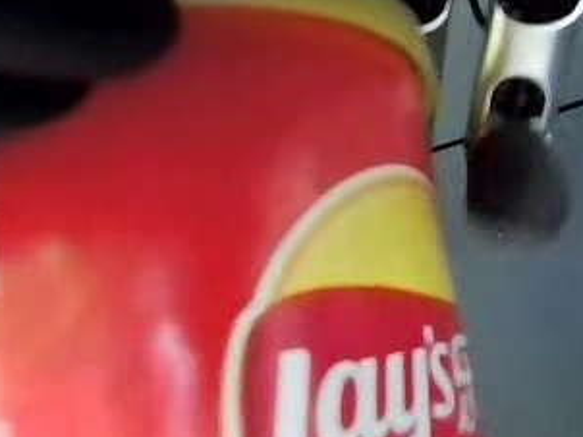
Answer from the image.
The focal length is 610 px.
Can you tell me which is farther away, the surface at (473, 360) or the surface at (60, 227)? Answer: The surface at (473, 360)
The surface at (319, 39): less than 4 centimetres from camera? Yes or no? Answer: No
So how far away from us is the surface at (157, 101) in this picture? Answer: 6.3 centimetres
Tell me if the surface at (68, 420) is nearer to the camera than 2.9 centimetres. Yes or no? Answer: No
